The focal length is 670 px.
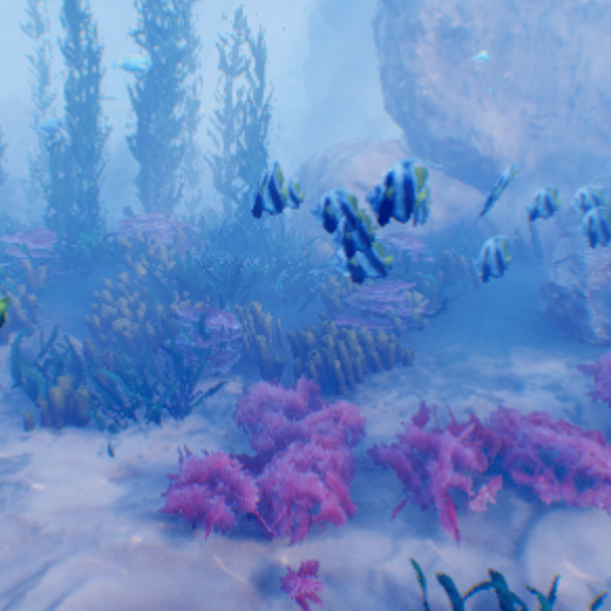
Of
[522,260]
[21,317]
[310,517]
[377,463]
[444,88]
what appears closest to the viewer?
[310,517]

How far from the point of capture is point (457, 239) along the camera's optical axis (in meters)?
14.1

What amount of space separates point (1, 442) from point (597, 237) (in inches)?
294

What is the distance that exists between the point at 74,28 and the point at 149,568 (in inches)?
392

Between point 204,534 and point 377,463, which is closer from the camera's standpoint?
point 204,534

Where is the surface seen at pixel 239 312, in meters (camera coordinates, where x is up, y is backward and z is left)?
(-0.09, -10.53, 1.09)

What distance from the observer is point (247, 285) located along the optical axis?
11.4 metres

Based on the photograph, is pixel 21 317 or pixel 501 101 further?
pixel 501 101

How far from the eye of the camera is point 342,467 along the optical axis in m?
6.93

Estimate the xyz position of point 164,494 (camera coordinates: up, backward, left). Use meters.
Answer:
(-1.81, -6.42, 1.39)

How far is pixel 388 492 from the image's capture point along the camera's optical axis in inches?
269

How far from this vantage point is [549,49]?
15.5 m

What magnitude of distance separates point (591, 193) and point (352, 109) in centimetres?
2555

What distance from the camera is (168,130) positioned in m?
13.7

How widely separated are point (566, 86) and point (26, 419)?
43.9 ft

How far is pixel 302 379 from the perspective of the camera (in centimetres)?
867

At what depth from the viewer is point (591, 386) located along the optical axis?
8.43 metres

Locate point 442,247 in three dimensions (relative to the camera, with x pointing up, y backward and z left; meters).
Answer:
(1.18, -13.62, -2.65)

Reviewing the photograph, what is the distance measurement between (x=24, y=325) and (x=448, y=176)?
971cm

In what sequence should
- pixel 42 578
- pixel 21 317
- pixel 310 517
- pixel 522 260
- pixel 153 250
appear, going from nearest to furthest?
pixel 42 578
pixel 310 517
pixel 21 317
pixel 153 250
pixel 522 260

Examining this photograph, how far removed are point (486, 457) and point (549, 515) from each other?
94 cm

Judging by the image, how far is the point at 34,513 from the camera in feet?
20.8
